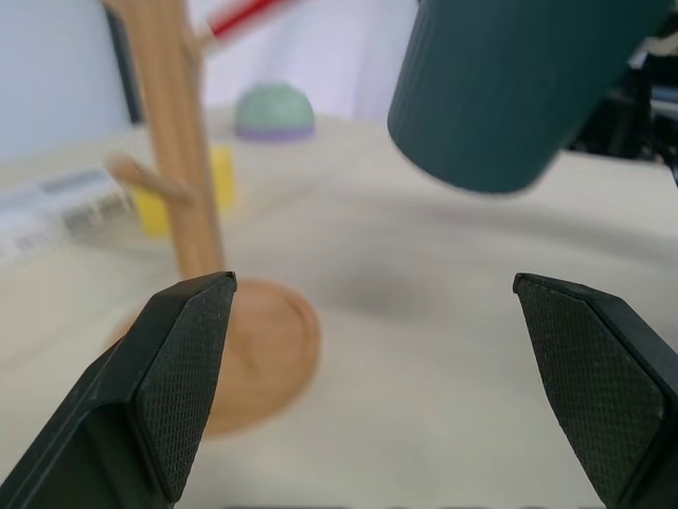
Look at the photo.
Input: Find the distance between pixel [545, 341] and the camera. (in meters)
Output: 0.086
Input: Could you estimate how much farther pixel [327, 358] is from the camera than pixel [171, 404] (meters)?
Output: 0.201
Input: Depth reading at pixel [191, 88] (meters)?
Output: 0.175
Input: Find the depth of pixel [170, 309]. (in meters)
Output: 0.072
Input: which is deeper pixel [601, 303] or pixel [10, 253]
Output: pixel [10, 253]
Input: How far apart are pixel [327, 358] and pixel [171, 404] in real space, point to point (meters)?
Output: 0.206
Input: How far do you reckon pixel [545, 341] is from pixel [10, 253] (meters)?
Output: 0.412
